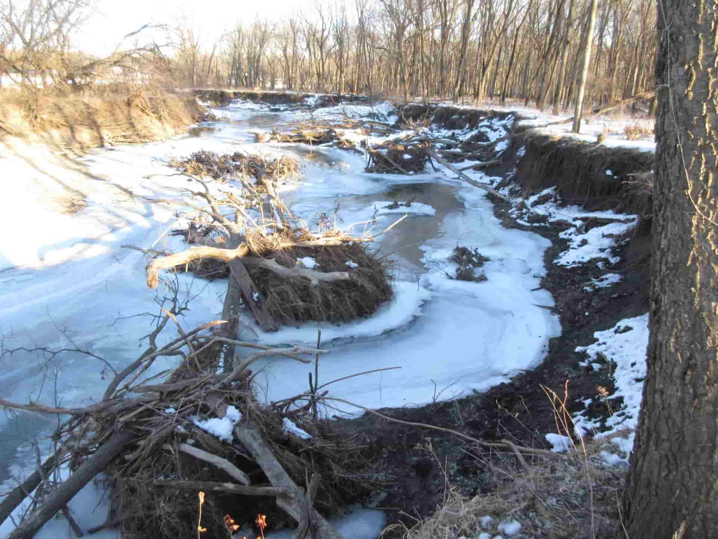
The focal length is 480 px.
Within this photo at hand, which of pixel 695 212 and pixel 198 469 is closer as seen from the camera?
pixel 695 212

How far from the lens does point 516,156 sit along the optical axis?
1416 centimetres

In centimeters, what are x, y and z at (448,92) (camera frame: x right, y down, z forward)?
(721, -1420, 3859)

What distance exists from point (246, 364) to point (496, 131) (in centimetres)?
1715

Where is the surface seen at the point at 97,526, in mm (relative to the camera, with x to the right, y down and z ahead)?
(-1834, 1797, 3373)

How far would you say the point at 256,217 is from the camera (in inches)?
410

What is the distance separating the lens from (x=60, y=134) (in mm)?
16984

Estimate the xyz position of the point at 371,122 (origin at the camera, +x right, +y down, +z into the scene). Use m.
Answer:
(0.68, -7.93, 26.06)

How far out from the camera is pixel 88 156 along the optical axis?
16266 millimetres

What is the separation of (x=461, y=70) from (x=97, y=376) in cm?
3088

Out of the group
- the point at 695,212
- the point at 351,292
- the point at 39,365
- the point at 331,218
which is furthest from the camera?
the point at 331,218

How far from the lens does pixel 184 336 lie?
161 inches

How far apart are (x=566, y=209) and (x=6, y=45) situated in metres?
19.9

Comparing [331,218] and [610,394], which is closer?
[610,394]

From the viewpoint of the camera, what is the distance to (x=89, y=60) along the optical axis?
1944 cm

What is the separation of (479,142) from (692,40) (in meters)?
17.4

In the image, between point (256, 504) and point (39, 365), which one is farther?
point (39, 365)

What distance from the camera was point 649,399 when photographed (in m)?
2.05

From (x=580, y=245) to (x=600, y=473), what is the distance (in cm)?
673

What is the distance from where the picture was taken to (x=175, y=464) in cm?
320

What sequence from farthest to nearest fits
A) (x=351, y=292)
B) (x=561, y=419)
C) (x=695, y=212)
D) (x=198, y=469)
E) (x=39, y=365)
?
1. (x=351, y=292)
2. (x=39, y=365)
3. (x=561, y=419)
4. (x=198, y=469)
5. (x=695, y=212)

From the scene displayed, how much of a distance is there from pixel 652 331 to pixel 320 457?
249 cm

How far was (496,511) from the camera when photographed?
2.71 meters
